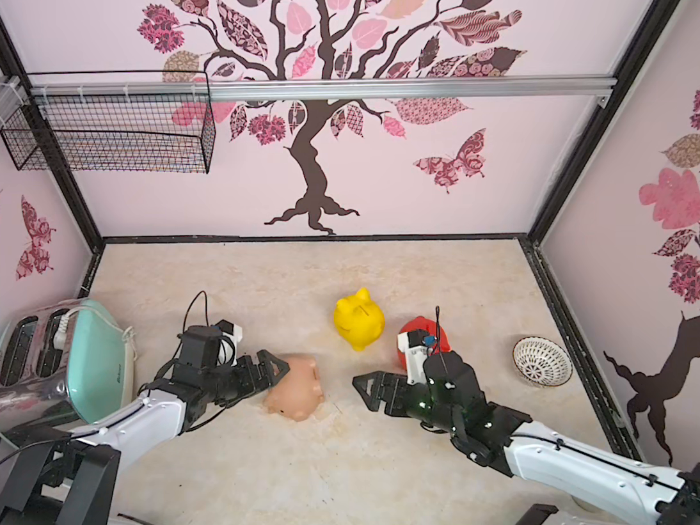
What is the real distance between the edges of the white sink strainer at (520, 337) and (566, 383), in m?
0.122
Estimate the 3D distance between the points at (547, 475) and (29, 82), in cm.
110.6
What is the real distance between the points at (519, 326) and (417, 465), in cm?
42.1
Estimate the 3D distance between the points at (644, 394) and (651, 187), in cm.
40.9
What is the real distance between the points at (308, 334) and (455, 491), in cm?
42.1
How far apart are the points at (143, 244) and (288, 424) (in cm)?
64.2
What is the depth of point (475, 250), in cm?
122.4
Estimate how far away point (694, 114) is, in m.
0.790
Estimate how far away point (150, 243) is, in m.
1.233
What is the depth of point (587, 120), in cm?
102.5
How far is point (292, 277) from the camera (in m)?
1.160
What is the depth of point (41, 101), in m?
0.932
